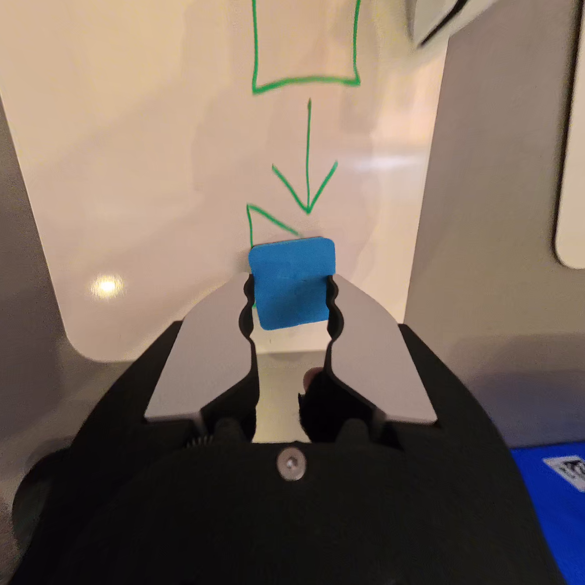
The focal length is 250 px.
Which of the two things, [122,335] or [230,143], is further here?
[122,335]

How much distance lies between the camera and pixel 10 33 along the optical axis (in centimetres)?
11.3

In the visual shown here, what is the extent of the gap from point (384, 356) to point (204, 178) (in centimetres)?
13.3

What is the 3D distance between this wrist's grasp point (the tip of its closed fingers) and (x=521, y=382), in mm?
242

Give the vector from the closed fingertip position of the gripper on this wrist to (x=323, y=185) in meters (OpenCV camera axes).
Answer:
(0.020, -0.058, 0.007)

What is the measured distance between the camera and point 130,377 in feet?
0.231

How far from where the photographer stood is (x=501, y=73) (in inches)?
5.83

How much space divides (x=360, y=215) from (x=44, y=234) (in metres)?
0.186

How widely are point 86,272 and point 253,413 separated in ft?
0.485

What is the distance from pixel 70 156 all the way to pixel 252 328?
0.134 metres

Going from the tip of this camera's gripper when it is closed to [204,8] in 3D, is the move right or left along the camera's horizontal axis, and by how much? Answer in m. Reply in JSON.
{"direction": "left", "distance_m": 0.042}

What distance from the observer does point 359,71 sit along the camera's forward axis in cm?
13.7

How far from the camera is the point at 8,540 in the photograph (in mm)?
203

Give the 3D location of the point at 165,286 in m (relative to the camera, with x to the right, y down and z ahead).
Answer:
(-0.080, -0.004, 0.155)

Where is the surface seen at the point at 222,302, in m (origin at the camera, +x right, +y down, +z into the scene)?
(-0.029, 0.004, 0.103)

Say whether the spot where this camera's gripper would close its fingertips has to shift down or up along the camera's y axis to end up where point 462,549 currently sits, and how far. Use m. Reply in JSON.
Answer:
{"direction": "down", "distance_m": 0.050}

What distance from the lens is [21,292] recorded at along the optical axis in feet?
0.474

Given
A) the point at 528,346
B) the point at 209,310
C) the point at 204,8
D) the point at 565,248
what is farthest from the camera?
the point at 528,346

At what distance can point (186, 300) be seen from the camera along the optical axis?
0.160m

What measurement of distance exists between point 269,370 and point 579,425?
1.085 ft

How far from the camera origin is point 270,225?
154 mm

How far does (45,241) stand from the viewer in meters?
0.139

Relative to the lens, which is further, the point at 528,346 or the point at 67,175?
the point at 528,346

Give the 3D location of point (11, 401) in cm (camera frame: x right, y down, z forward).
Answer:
(-18.6, 7.2, 16.2)

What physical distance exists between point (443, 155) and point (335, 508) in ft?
0.628

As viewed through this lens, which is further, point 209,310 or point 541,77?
point 541,77

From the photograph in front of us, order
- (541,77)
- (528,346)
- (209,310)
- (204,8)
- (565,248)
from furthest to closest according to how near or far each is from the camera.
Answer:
(528,346), (565,248), (541,77), (204,8), (209,310)
